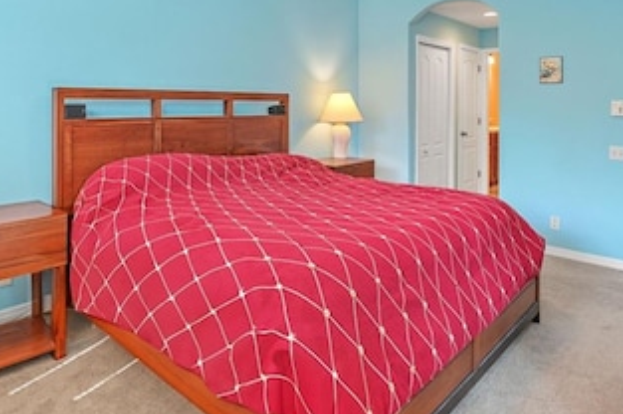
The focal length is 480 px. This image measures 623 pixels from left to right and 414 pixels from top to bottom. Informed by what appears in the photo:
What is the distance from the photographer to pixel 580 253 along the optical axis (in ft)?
13.9

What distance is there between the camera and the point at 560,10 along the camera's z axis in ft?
12.8

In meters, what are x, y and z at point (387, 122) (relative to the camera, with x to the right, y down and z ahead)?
(0.80, -0.97, 5.16)

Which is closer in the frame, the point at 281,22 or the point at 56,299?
the point at 56,299

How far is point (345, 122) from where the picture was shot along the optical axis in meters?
4.81

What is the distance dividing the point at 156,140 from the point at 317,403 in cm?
233

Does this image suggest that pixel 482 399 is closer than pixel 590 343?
Yes

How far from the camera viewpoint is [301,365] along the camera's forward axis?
1.49 meters

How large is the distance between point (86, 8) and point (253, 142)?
167cm

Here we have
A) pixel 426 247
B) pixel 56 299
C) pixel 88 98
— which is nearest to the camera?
pixel 426 247

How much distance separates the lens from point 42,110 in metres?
2.77

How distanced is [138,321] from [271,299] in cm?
79

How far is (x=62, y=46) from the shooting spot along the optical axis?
278 centimetres

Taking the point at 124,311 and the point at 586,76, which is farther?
the point at 586,76

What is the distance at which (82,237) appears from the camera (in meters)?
2.51

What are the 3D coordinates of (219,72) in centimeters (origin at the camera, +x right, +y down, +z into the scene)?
(-76, -112, 372)

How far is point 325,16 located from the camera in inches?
183

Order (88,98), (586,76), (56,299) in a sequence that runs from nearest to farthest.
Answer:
(56,299), (88,98), (586,76)

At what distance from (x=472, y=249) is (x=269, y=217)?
943 mm

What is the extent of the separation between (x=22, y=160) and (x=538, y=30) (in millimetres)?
4129

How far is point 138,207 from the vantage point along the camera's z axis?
2503 mm

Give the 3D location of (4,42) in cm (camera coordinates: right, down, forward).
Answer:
(-179, -96, 254)

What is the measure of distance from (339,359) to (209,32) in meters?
2.90
